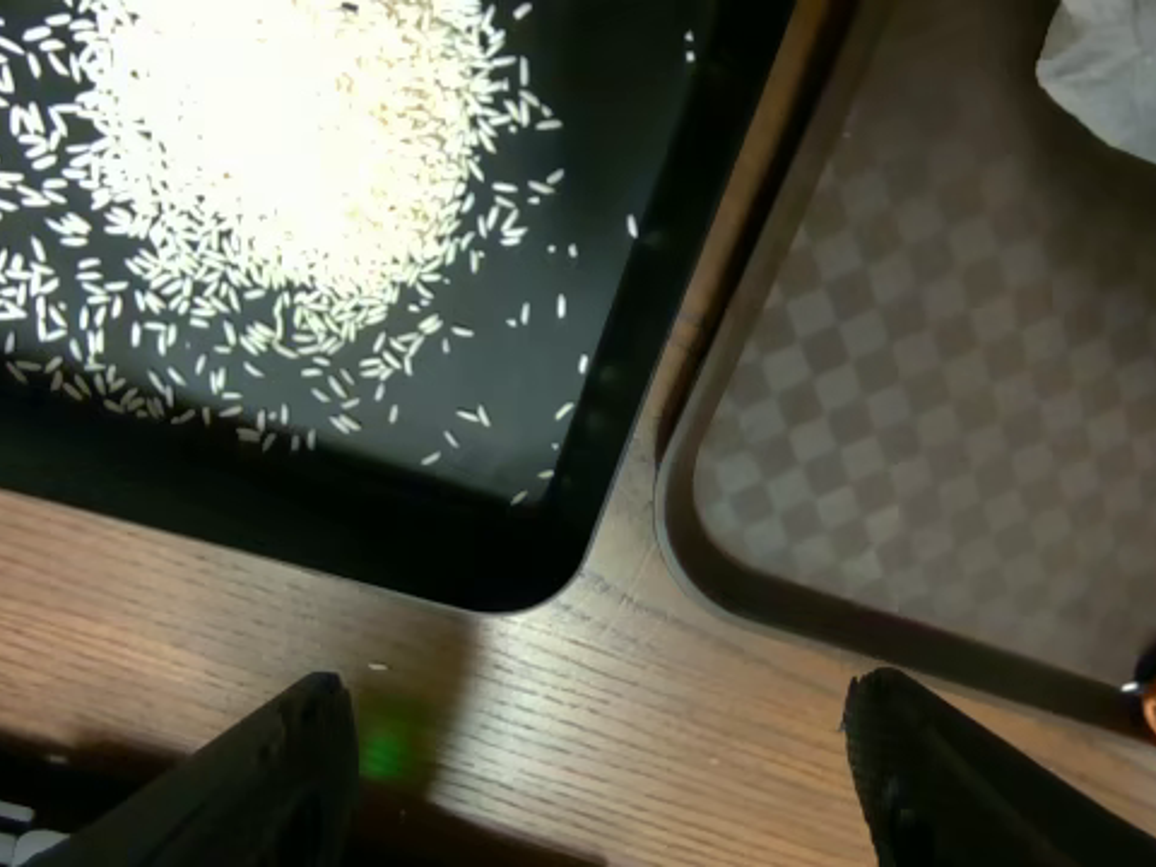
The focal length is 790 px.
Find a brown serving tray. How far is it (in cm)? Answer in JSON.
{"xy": [1010, 473], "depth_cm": 24.6}
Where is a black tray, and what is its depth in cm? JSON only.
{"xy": [379, 518], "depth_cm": 23.3}
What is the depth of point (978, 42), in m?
0.20
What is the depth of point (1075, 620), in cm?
26.6
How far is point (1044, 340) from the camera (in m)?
0.23
